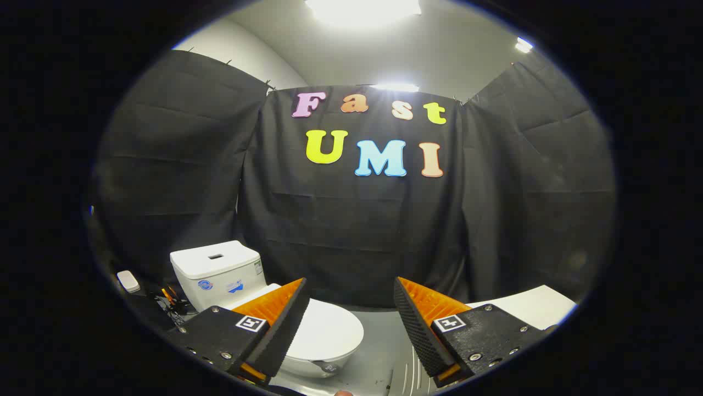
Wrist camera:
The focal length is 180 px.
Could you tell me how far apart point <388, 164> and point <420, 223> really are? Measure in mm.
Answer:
482 mm
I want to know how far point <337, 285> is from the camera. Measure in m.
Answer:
1.070 m
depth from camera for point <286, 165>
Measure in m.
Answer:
1.182 m
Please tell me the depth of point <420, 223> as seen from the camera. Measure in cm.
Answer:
108.7 cm
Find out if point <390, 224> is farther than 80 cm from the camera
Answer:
yes
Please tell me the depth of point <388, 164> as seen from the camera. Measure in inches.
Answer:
45.3 in
